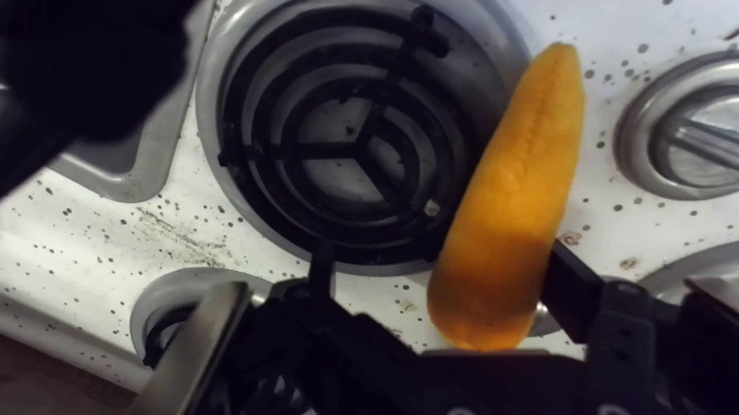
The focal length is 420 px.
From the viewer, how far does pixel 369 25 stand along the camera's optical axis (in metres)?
0.14

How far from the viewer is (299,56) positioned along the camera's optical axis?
0.15 m

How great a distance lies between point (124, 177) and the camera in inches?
8.19

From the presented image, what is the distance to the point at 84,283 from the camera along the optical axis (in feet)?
0.85

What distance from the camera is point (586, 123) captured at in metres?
0.15

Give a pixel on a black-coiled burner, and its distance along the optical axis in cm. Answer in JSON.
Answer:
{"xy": [360, 150], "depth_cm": 17.2}

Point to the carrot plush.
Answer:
[514,184]

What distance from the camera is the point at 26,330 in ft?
0.98

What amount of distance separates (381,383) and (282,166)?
0.398 feet

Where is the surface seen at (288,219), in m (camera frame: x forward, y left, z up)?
(0.194, 0.037, -0.005)

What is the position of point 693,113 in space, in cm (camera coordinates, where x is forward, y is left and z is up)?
(13.4, -10.2, 3.0)

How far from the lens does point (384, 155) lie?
0.17 meters

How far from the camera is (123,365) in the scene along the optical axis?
0.30 meters

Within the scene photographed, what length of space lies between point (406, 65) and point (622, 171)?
0.284ft

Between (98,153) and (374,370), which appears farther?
(98,153)

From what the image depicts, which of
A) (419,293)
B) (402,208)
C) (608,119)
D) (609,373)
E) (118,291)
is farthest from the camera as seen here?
(118,291)

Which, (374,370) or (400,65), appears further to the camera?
(400,65)

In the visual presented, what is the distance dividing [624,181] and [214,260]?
7.77 inches

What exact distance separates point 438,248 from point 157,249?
0.16 metres
